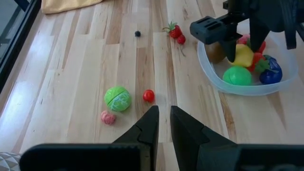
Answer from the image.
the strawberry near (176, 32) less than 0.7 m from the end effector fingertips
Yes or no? yes
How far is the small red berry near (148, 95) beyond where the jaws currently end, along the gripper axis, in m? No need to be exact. 0.18 m
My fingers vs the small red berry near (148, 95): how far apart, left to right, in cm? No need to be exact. left: 2 cm
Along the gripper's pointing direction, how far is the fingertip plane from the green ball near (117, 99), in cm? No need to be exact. 16 cm
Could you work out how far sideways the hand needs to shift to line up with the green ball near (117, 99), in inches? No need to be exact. left: 3 in
